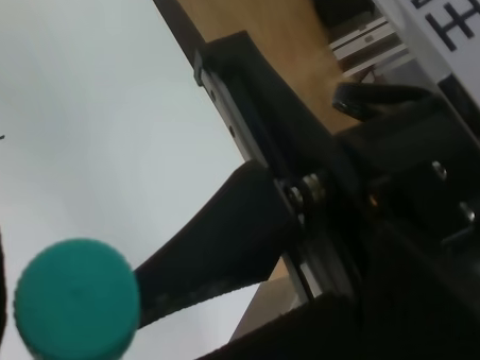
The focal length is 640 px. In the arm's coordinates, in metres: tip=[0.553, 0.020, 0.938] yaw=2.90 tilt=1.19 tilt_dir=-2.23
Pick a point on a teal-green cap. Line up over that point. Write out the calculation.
Teal-green cap: pixel (73, 314)
Spot straight below the gripper: below the image
Error right in the image ≈ -0.029 m
Error up in the image ≈ -0.016 m (as if seen from straight overhead; perspective puts the point's pixel above the landing spot)
Image right, in the arm's axes = (cos(yaw), sin(yaw)) = (cos(2.90), sin(2.90)) = (-0.971, 0.239)
Image up, in the arm's axes = (-sin(yaw), cos(yaw)) = (-0.239, -0.971)
Move = error right * image right + error up * image up = -0.029 * (-0.971, 0.239) + (-0.016) * (-0.239, -0.971) = (0.032, 0.009) m
New position = tip + move = (0.553, 0.020) + (0.032, 0.009) = (0.585, 0.029) m
Length of the move = sqrt(0.032^2 + 0.009^2) = 0.033 m
Lined up to begin with (within 0.02 m)? 0.033 >= 0.02, so no
